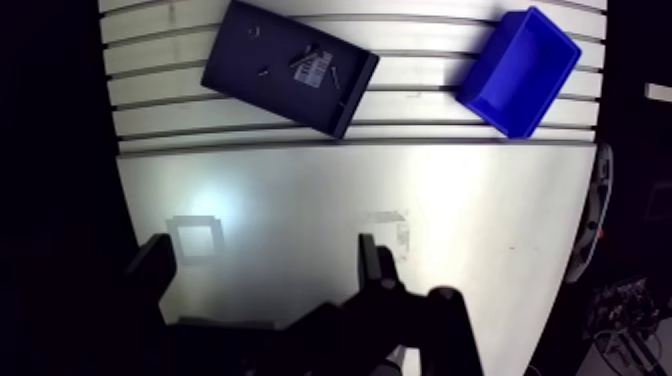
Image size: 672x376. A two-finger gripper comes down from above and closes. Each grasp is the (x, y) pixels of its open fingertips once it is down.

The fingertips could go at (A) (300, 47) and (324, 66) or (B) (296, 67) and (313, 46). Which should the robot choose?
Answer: A

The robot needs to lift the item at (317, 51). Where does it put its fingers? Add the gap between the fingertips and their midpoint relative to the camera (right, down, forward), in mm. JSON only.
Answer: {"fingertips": [[300, 44], [309, 69]], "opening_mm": 37, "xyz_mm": [-36, -190, 491]}

